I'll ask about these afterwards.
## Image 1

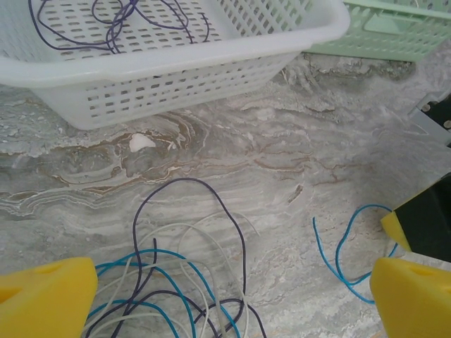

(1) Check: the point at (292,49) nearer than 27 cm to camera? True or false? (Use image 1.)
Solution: true
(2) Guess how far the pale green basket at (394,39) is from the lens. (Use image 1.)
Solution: roughly 36.2 cm
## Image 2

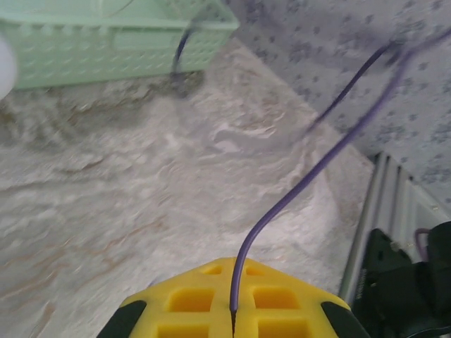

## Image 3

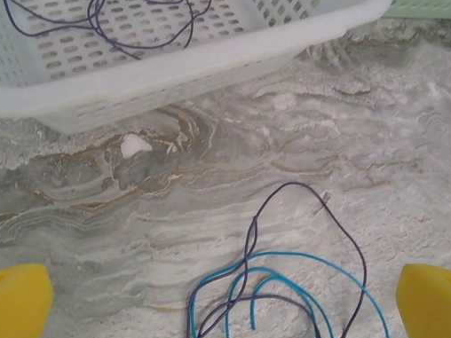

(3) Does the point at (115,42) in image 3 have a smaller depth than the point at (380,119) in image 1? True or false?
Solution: true
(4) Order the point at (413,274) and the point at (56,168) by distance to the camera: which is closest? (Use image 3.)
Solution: the point at (413,274)
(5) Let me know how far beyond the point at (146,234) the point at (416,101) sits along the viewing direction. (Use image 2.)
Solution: roughly 23.5 cm
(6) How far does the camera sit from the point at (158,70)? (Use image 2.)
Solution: roughly 33.8 cm
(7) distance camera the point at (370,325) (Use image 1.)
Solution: roughly 22.1 cm
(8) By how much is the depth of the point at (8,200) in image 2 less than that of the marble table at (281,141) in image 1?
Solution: 8.4 cm
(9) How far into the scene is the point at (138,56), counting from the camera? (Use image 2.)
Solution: roughly 29.4 cm
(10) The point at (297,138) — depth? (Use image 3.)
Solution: roughly 28.8 cm
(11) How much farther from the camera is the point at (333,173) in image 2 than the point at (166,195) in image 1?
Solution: 19.0 cm
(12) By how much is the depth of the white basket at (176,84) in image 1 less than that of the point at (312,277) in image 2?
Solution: 8.9 cm
